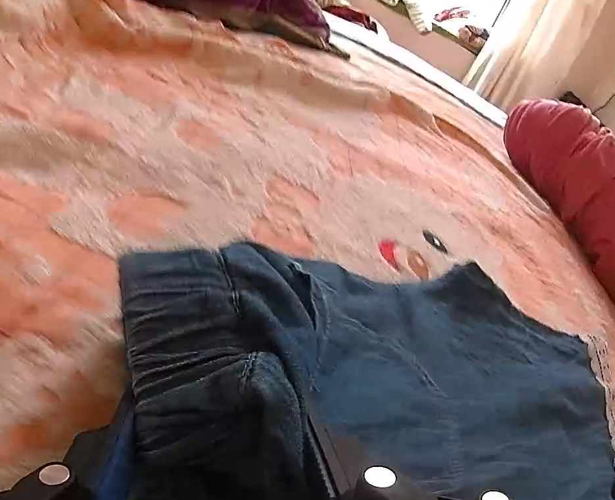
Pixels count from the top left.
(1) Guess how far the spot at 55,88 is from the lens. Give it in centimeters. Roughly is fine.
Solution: Close to 31 cm.
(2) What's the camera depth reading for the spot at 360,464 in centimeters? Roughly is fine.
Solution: Approximately 8 cm.
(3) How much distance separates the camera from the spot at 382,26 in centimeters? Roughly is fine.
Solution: Maybe 241 cm.
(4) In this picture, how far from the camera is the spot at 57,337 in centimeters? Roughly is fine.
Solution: About 15 cm.
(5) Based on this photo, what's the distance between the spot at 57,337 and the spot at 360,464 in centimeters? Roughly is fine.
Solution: It's about 14 cm.
